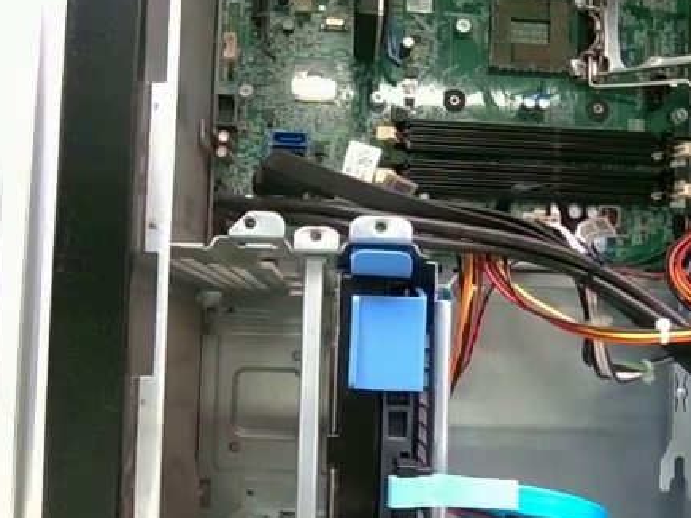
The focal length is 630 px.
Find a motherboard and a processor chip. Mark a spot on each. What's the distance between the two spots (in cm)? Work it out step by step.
Motherboard: pixel (415, 64), depth ≈ 31.8 cm
Processor chip: pixel (528, 40), depth ≈ 32.1 cm
Offset in the image plane ≈ 6.0 cm
Depth offset = 32.1 - 31.8 = 0.3 cm
Distance = √(offset in the image plane² + depth offset²) = √(6.0² + 0.3²) = 6.0 cm
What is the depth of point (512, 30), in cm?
32.1
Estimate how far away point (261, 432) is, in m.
0.324
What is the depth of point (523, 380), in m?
0.336
